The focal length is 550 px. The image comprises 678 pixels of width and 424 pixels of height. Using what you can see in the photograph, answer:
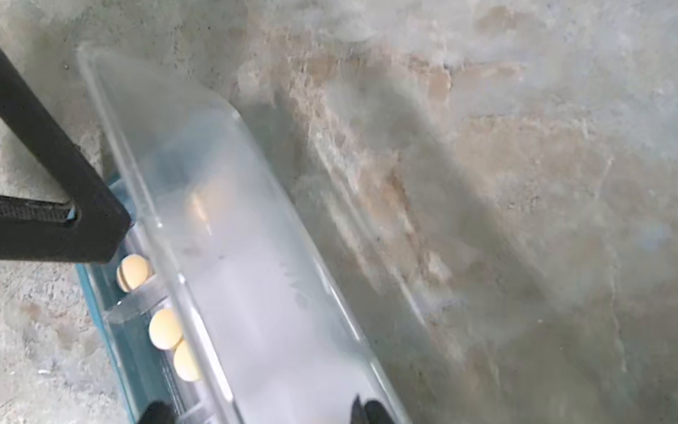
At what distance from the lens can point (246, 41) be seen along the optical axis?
20.3 cm

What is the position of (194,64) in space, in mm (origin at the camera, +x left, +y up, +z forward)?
(57, 54, 203)

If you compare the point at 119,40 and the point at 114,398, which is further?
the point at 119,40

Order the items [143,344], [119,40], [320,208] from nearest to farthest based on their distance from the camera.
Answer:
[143,344], [320,208], [119,40]

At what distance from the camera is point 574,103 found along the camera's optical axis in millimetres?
182

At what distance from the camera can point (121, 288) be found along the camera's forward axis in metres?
0.169

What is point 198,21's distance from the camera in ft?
0.684

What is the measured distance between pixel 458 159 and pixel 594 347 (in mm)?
58

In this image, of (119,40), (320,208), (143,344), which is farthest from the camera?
(119,40)

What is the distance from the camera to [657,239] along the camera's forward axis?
169 millimetres

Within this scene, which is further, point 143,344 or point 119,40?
point 119,40

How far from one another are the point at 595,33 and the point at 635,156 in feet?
0.131

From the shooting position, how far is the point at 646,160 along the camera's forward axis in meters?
0.175

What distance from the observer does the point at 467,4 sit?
0.196m

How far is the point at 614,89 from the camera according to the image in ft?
0.596

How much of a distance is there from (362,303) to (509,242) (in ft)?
0.149

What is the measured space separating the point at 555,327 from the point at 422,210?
4.5cm

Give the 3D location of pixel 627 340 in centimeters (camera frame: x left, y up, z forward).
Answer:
(-7.2, -2.9, 16.4)

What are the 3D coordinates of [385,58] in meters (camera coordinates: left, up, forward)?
(-0.016, 0.051, 0.194)

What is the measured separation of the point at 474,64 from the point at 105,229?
129mm

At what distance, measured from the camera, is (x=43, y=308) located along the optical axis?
0.600ft

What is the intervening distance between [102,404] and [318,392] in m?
0.073
